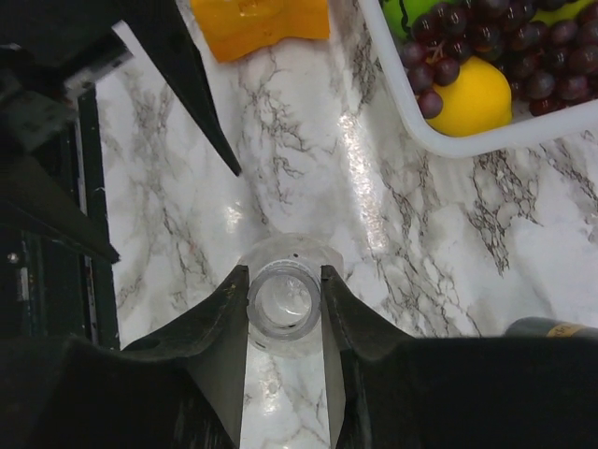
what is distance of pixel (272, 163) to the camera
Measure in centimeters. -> About 37.6 centimeters.
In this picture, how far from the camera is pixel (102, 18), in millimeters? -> About 151 millimeters.
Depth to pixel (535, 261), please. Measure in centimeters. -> About 32.5 centimeters.
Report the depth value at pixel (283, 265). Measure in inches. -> About 5.9 inches.
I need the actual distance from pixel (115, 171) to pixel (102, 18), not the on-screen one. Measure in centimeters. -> About 28.0 centimeters.
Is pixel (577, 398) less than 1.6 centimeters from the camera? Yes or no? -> No.
